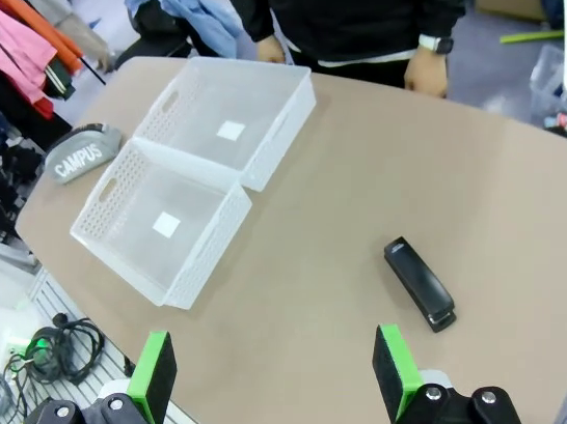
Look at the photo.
**How far is the surface at (97, 367) located from the surface at (362, 410)?**
0.608 m

**How far is the surface at (97, 367) from me, looking through this camera?**
0.714 m

**Let me know the depth of the surface at (217, 36).**
2.053 m

**Give me the depth of the surface at (168, 26).**
2.084 m

**Looking at this photo, is the surface at (335, 360) or the surface at (315, 229) farther from where the picture was taken?**
the surface at (315, 229)

**closest to cam between the surface at (362, 410) and the surface at (145, 16)?**
the surface at (362, 410)

**Find the real distance, not the image one, between the surface at (217, 36) and the surface at (145, 16).**
0.532 m

**Distance of the surface at (315, 229) relative to the surface at (335, 360)?**
0.183 m

